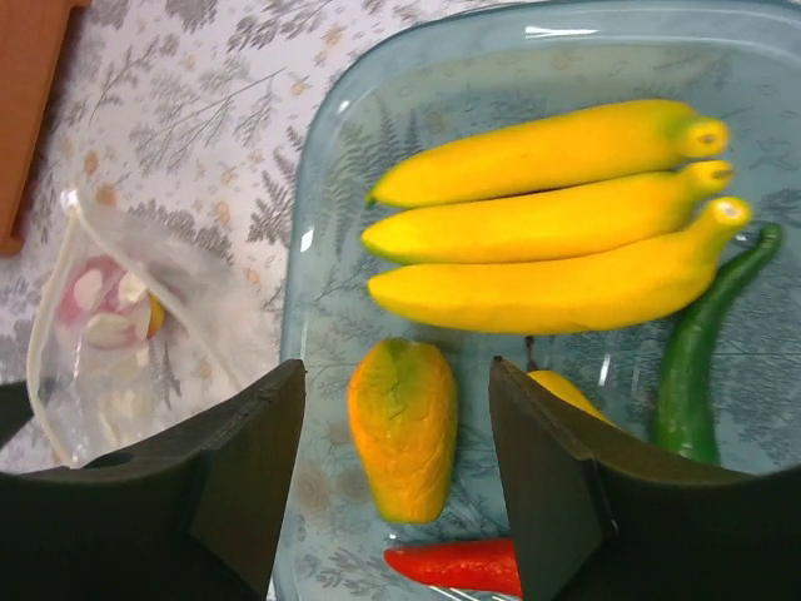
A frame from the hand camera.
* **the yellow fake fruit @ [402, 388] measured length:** 10.3 cm
